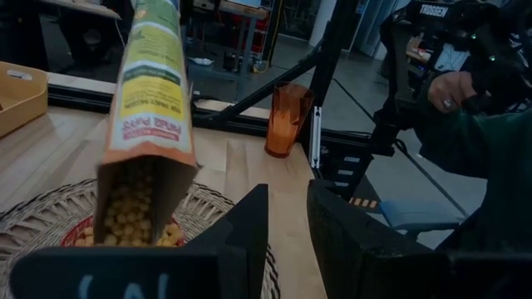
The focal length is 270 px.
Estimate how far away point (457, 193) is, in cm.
248.1
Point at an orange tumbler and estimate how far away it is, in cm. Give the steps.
Location: (293, 99)
Endpoints: (282, 157), (295, 84)
Span in pixels = √((295 - 282)² + (157 - 84)²) = 74 px
Physical span ≈ 16.9 cm
Distance = focal length · physical span / span in pixels = 270 · 16.9 / 74 = 61.7 cm
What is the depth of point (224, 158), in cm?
57.4
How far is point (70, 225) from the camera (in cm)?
35.3
